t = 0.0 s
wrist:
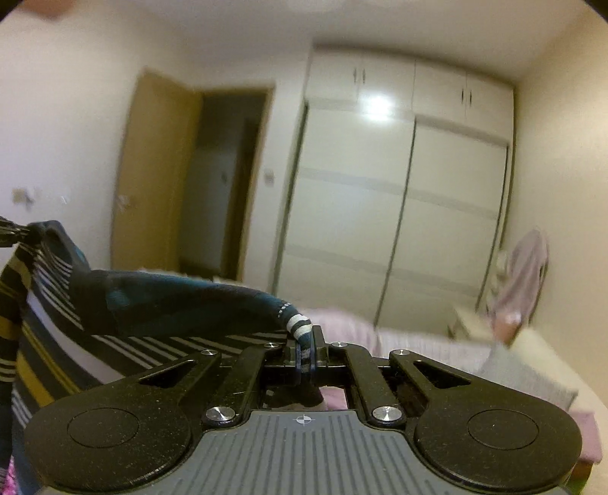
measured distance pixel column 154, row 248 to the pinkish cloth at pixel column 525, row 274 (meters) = 2.77
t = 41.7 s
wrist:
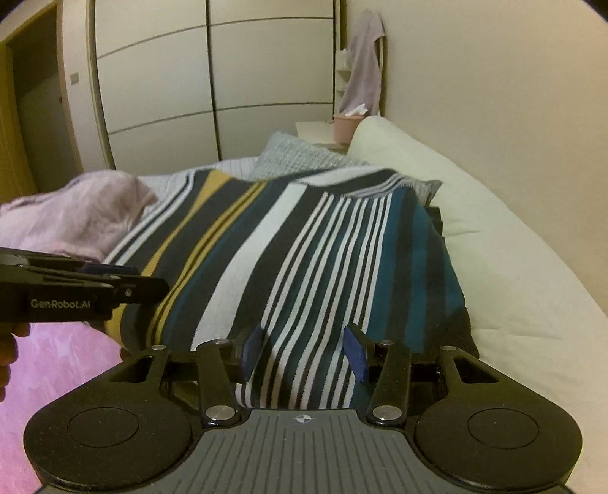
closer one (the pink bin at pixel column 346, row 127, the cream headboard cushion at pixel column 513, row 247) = cream headboard cushion
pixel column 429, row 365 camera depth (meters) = 0.08
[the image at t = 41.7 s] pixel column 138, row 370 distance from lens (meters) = 0.07
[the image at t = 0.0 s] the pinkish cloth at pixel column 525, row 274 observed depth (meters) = 1.36
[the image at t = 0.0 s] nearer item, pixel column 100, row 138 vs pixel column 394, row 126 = pixel column 100, row 138
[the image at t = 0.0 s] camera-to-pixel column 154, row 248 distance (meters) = 2.18
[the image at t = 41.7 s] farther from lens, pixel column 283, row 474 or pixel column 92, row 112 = pixel column 92, row 112
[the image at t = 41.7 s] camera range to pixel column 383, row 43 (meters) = 0.82
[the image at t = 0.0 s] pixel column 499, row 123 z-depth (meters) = 1.69
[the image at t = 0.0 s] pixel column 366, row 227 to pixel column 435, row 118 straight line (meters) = 1.05
